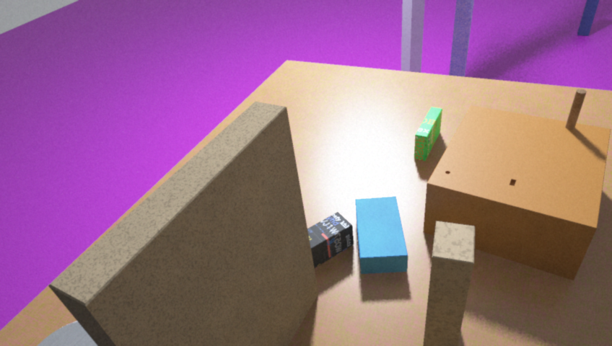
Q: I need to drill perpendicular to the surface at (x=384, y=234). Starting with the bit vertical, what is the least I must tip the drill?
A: 0 degrees
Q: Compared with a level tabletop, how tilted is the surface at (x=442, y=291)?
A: 90 degrees
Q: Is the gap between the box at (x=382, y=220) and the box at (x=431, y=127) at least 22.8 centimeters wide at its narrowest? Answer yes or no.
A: no
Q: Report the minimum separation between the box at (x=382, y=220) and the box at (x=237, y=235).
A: 5.0 centimeters
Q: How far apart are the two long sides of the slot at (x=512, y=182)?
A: 0.5 centimeters
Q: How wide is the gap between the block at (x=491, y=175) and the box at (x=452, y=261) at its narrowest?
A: 8.9 centimeters
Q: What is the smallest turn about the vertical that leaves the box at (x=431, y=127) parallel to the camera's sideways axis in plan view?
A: 61 degrees
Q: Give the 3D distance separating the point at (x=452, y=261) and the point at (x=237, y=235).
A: 14.9 centimeters
